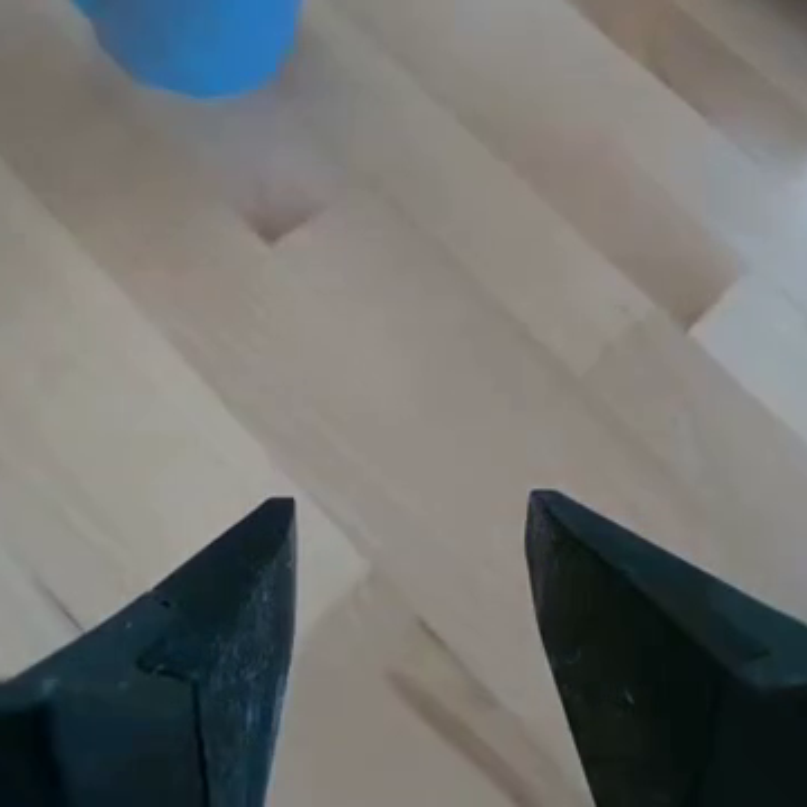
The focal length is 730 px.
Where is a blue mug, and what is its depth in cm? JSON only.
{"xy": [205, 48], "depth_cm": 23.9}
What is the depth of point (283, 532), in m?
0.09
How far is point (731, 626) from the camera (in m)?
0.07
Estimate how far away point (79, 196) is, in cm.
23.1
